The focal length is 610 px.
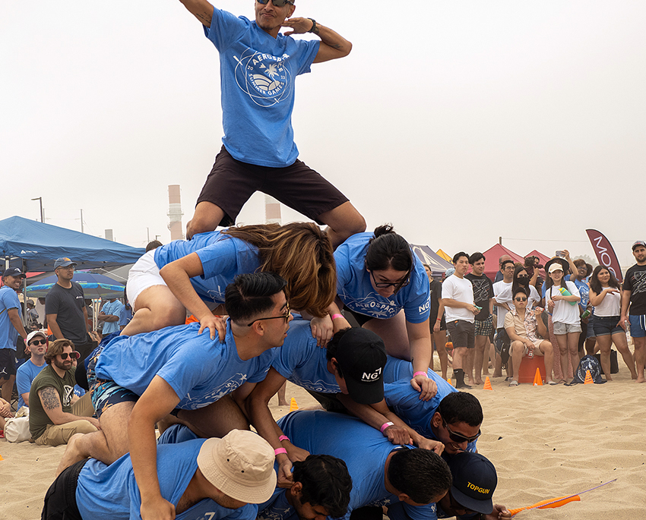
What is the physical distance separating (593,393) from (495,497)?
4122 millimetres

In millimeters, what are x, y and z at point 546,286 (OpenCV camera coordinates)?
(3241, 387, 8988)

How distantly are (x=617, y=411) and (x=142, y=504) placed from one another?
5.21 metres

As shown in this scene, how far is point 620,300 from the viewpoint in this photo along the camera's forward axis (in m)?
8.37

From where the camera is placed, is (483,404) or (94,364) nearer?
(94,364)

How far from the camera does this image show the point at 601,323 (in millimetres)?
8498

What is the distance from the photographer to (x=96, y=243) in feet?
33.8

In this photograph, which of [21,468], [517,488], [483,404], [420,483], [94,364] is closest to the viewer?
[420,483]

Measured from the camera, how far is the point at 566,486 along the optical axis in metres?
3.71

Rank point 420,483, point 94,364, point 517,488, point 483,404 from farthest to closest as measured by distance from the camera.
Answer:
point 483,404, point 517,488, point 94,364, point 420,483

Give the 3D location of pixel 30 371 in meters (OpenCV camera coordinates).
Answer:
(-3.21, 1.22, 6.66)

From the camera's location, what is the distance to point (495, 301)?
876 cm

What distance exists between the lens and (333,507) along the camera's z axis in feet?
8.04

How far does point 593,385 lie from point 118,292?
46.4 feet

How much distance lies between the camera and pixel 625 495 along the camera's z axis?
3.37 meters

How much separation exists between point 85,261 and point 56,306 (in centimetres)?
289

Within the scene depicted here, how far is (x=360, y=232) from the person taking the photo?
358cm

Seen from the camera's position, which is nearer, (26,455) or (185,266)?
(185,266)

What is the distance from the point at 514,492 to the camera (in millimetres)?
3656

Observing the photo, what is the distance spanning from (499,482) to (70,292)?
222 inches

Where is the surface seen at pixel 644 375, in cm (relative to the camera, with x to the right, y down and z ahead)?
(445, 160, 857)

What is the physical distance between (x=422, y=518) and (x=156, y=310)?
1596 mm

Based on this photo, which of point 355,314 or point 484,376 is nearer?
point 355,314
